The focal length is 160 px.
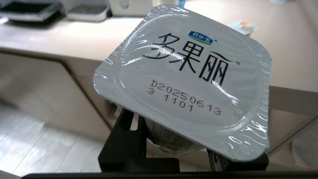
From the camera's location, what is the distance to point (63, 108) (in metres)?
0.906

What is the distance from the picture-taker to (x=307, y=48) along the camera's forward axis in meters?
0.472

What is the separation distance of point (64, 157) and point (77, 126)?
0.362 m

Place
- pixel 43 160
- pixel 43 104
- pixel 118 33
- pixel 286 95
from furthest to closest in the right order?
pixel 43 160 → pixel 43 104 → pixel 118 33 → pixel 286 95

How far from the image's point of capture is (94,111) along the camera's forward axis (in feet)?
2.692

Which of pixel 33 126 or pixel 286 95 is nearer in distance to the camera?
pixel 286 95

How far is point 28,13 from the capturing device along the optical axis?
694 millimetres

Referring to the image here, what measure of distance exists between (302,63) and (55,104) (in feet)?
3.512

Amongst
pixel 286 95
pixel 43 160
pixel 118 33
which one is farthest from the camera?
pixel 43 160

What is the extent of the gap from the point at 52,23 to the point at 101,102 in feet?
1.405

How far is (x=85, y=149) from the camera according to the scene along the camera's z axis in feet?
4.205

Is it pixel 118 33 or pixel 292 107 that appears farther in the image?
pixel 118 33

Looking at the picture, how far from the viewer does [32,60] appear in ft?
1.984

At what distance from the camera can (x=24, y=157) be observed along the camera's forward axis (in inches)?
51.50

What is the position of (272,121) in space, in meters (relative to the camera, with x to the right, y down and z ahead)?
(0.453, 0.126, 0.646)

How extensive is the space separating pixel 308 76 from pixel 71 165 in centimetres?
146.1

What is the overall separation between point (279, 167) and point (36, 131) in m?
1.792

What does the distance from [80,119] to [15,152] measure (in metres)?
0.887

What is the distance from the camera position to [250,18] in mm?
617

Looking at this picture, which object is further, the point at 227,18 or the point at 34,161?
the point at 34,161

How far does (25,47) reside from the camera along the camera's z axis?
0.619 meters

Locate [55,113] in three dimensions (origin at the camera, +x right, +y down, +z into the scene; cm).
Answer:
(-65.7, 14.8, 101.5)

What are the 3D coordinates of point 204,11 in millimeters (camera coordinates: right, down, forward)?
(190, -333, 685)
